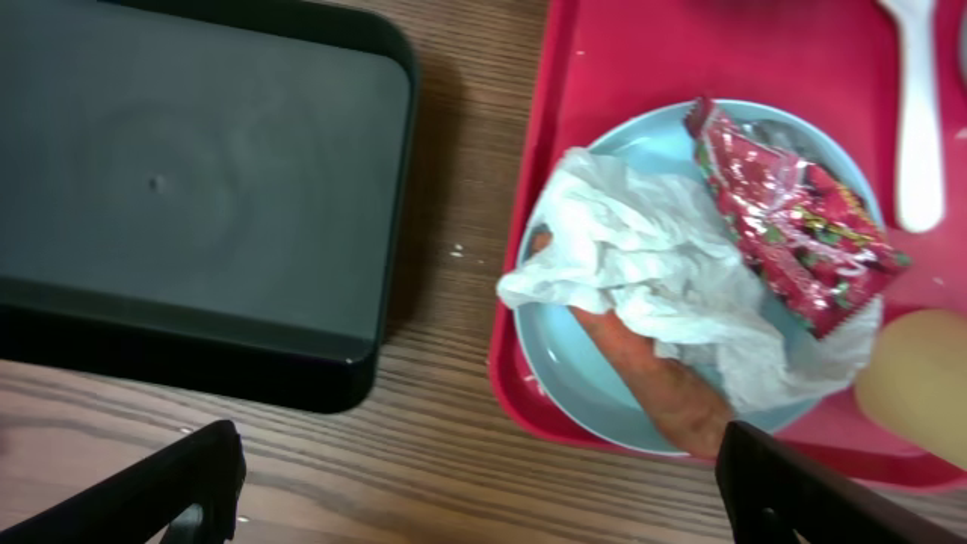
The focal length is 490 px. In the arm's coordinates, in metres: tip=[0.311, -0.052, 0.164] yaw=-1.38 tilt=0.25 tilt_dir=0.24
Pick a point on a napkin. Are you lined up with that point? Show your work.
Napkin: at (639, 259)
Going straight down, the gripper lands at: (486, 267)
Offset right in the image ≈ 0.069 m
Offset up in the image ≈ 0.013 m
Image right, in the arm's axes = (cos(yaw), sin(yaw)) = (cos(-1.38), sin(-1.38)) = (0.190, -0.982)
Image up, in the arm's axes = (-sin(yaw), cos(yaw)) = (0.982, 0.190)
Move = offset right × image right + offset up × image up = 0.069 × (0.190, -0.982) + 0.013 × (0.982, 0.190) = (0.026, -0.065) m
Target = tip + move = (0.311, -0.052) + (0.026, -0.065) = (0.337, -0.117) m
Length of the move = √(0.026² + (-0.065)²) = 0.070 m
Lined up (within 0.02 m)? 0.070 ≥ 0.02, so no
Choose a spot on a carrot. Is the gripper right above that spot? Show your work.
Carrot: at (686, 408)
Going straight down, the gripper lands at: (486, 267)
Offset right in the image ≈ 0.100 m
Offset up in the image ≈ -0.062 m
Image right, in the arm's axes = (cos(yaw), sin(yaw)) = (cos(-1.38), sin(-1.38)) = (0.190, -0.982)
Image up, in the arm's axes = (-sin(yaw), cos(yaw)) = (0.982, 0.190)
Move = offset right × image right + offset up × image up = 0.100 × (0.190, -0.982) + (-0.062) × (0.982, 0.190) = (-0.042, -0.110) m
Target = tip + move = (0.311, -0.052) + (-0.042, -0.110) = (0.269, -0.162) m
Length of the move = √((-0.042)² + (-0.110)²) = 0.118 m
Lined up (within 0.02 m)? 0.118 ≥ 0.02, so no
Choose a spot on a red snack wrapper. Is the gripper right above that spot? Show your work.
Red snack wrapper: at (810, 241)
Going straight down, the gripper lands at: (486, 267)
Offset right in the image ≈ 0.159 m
Offset up in the image ≈ 0.020 m
Image right, in the arm's axes = (cos(yaw), sin(yaw)) = (cos(-1.38), sin(-1.38)) = (0.190, -0.982)
Image up, in the arm's axes = (-sin(yaw), cos(yaw)) = (0.982, 0.190)
Move = offset right × image right + offset up × image up = 0.159 × (0.190, -0.982) + 0.020 × (0.982, 0.190) = (0.050, -0.152) m
Target = tip + move = (0.311, -0.052) + (0.050, -0.152) = (0.361, -0.204) m
Length of the move = √(0.050² + (-0.152)²) = 0.160 m
Lined up (within 0.02 m)? 0.160 ≥ 0.02, so no
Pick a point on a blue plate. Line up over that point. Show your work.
Blue plate: at (582, 384)
Going straight down, the gripper lands at: (486, 267)
Offset right in the image ≈ 0.053 m
Offset up in the image ≈ -0.063 m
Image right, in the arm's axes = (cos(yaw), sin(yaw)) = (cos(-1.38), sin(-1.38)) = (0.190, -0.982)
Image up, in the arm's axes = (-sin(yaw), cos(yaw)) = (0.982, 0.190)
Move = offset right × image right + offset up × image up = 0.053 × (0.190, -0.982) + (-0.063) × (0.982, 0.190) = (-0.052, -0.064) m
Target = tip + move = (0.311, -0.052) + (-0.052, -0.064) = (0.259, -0.116) m
Length of the move = √((-0.052)² + (-0.064)²) = 0.082 m
Lined up already (within 0.02 m)? 0.082 ≥ 0.02, so no
